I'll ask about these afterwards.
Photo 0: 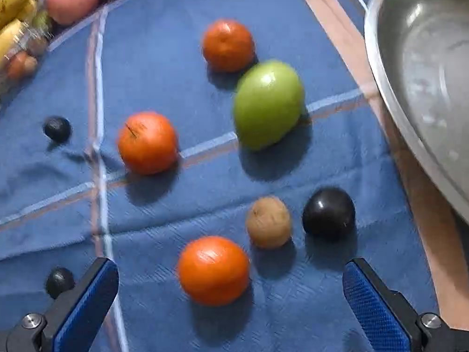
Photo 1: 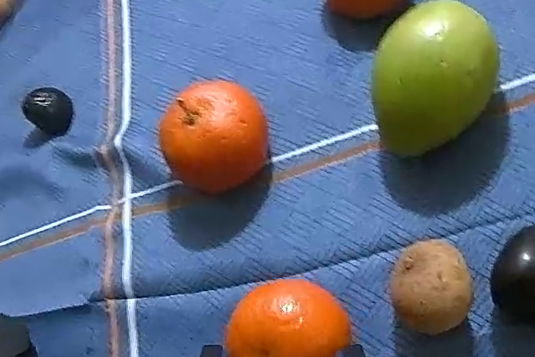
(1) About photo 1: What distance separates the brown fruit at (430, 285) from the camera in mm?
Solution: 127 mm
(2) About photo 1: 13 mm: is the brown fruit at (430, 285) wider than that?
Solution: yes
